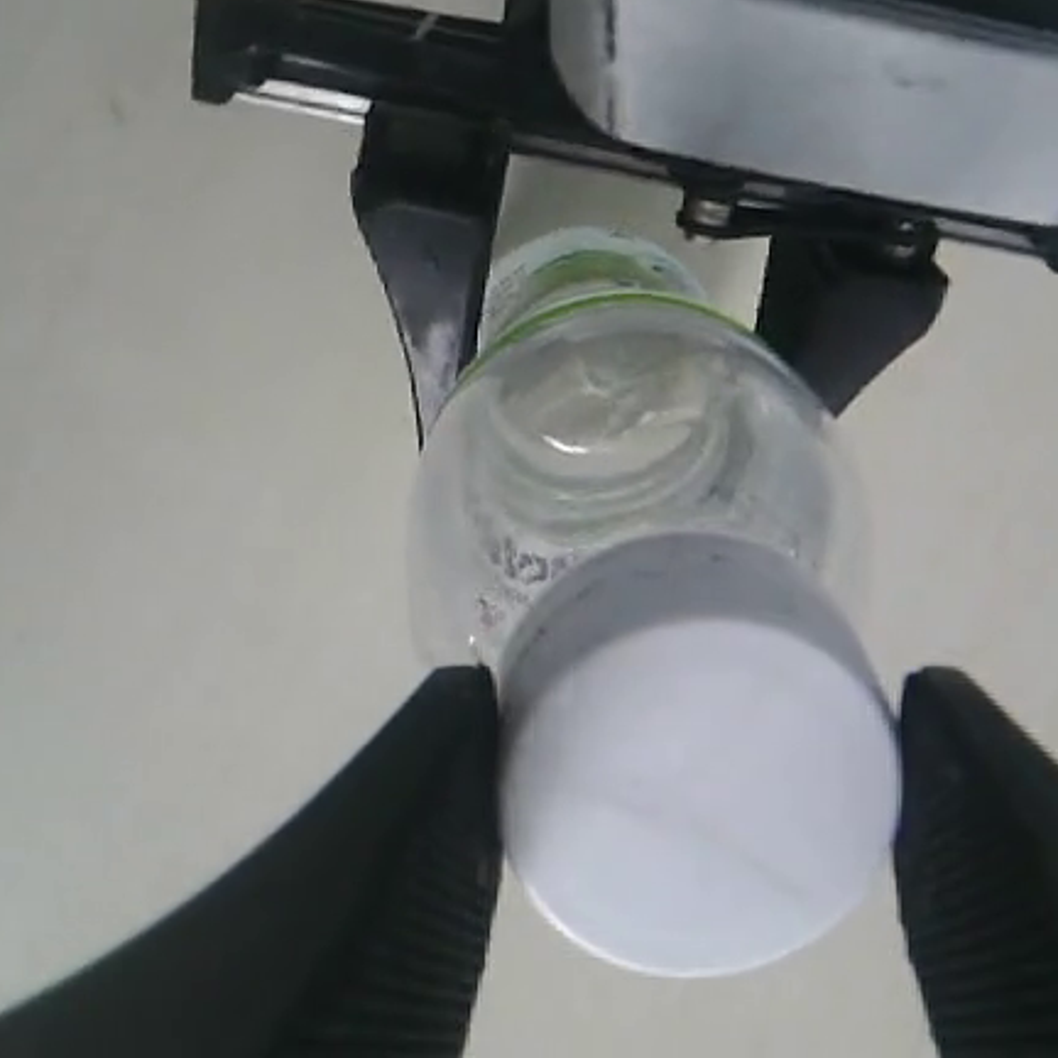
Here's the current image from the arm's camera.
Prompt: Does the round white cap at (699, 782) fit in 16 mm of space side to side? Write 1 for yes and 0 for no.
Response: 0

